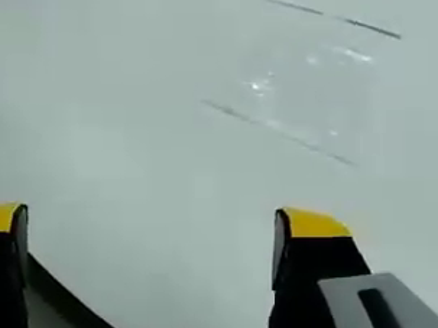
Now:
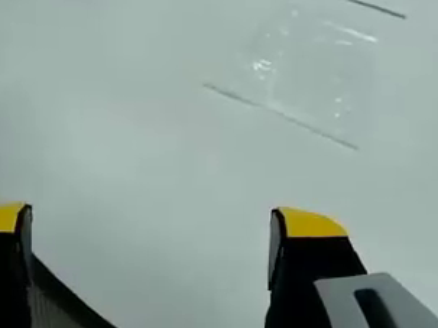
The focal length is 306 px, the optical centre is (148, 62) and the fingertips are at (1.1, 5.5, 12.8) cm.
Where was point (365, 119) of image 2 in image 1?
[361, 137]
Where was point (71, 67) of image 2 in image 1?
[74, 79]
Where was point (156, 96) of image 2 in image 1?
[157, 111]
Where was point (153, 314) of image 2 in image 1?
[156, 319]
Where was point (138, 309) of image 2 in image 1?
[140, 315]
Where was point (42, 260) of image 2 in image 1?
[38, 260]
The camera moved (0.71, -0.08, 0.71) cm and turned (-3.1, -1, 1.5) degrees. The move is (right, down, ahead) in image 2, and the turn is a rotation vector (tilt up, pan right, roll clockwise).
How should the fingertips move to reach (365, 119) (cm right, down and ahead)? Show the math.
In image 1: (361, 137)
Lens distortion: too large to triangulate
Depth by eye ≈ 23.7 cm
Right of the camera ≈ 20.9 cm
Down from the camera ≈ 5.5 cm
From the fingertips = (right, down, depth) - fingertips = (20.9, 5.5, 23.7) - (1.1, 5.5, 12.8) = (19.8, 0.0, 10.9) cm
Between the fingers? no
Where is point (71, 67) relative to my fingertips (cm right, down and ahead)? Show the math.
In image 1: (74, 79)
Lens distortion: small
Corrected for the turn = (74, 79) rotated by (3.1, 1, -1.5) degrees = (80, 64)
Disparity in x = 80 - 71 = 9 px, too small to triangulate
Depth by eye ≈ 35.3 cm
Right of the camera = (x - centre x) * depth / focal length = (71 - 148) * 35.3 / 306 = -8.9 cm
Down from the camera = (y - centre y) * depth / focal length = (67 - 62) * 35.3 / 306 = 0.6 cm
From the fingertips = (right, down, depth) - fingertips = (-8.9, 0.6, 35.3) - (1.1, 5.5, 12.8) = (-10.0, -4.9, 22.5) cm
Between the fingers? no
